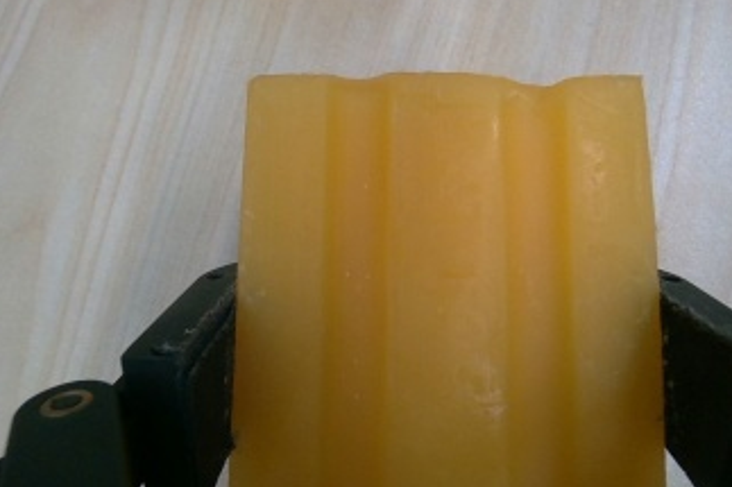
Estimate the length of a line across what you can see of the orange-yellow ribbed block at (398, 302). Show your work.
Actual span ≈ 6.7 cm
Opposite edges: (236, 302), (658, 302)
Span in pixels = 658 - 236 = 422 px
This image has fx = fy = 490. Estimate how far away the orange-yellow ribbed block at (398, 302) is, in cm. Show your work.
Depth = focal length · actual span / span in pixels = 490 · 6.7 / 422 = 7.8 cm
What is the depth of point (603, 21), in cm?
13.0
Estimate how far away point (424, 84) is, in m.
0.076
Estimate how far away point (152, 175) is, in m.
0.136
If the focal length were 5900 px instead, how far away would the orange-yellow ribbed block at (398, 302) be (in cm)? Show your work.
Depth = focal length · actual span / span in pixels = 5900 · 6.7 / 422 = 93.7 cm
